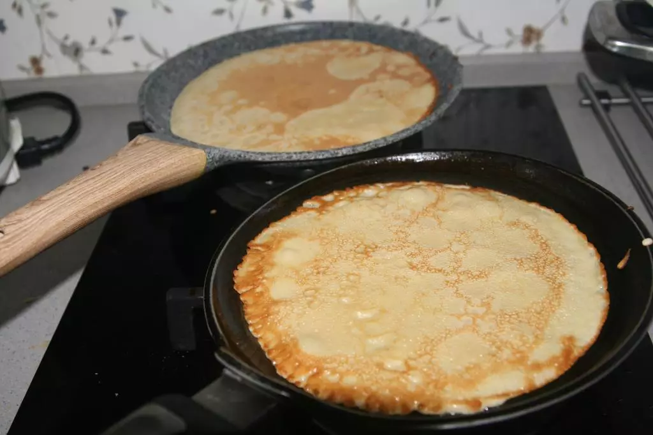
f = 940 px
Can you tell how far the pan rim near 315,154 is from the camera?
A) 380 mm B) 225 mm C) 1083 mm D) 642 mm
D)
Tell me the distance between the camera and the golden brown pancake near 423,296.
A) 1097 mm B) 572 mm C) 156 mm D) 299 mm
B)
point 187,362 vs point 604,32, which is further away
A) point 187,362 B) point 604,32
B)
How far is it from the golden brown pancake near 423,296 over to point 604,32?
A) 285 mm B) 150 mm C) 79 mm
A)
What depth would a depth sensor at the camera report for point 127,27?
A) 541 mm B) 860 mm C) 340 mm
B)
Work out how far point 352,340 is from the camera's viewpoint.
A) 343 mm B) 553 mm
B)
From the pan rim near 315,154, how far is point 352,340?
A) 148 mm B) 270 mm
A)
